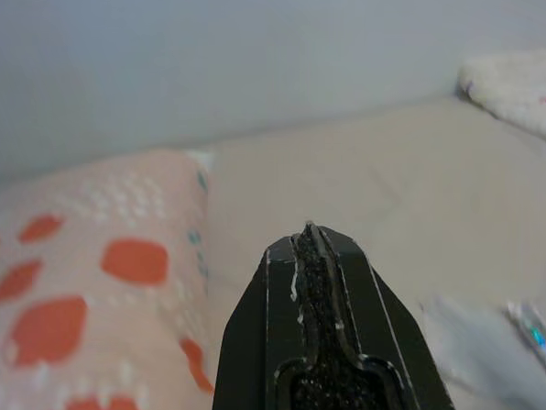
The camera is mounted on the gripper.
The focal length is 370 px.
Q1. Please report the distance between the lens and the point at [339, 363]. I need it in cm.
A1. Roughly 6.1 cm from the viewpoint.

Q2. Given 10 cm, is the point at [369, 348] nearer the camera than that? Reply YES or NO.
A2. YES

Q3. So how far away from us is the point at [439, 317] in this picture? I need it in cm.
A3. I'd say 43.3 cm.

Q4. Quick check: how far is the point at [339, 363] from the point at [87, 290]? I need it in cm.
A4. 30.0 cm

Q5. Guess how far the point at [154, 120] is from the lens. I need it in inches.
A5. 33.4 in or so.

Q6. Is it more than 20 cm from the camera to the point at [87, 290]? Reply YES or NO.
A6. YES

